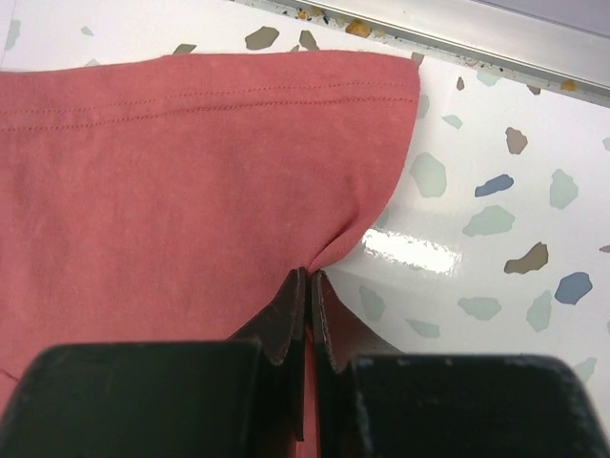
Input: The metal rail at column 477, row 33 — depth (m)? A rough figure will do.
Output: 0.15 m
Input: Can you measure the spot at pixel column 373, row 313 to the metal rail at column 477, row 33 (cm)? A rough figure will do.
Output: 12 cm
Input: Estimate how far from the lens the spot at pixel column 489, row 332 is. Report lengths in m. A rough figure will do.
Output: 0.16 m
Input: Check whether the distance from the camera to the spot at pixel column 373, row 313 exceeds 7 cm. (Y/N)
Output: Y
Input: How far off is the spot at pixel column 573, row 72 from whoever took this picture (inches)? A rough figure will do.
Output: 6 in
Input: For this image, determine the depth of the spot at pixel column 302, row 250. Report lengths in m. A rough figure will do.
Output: 0.15 m
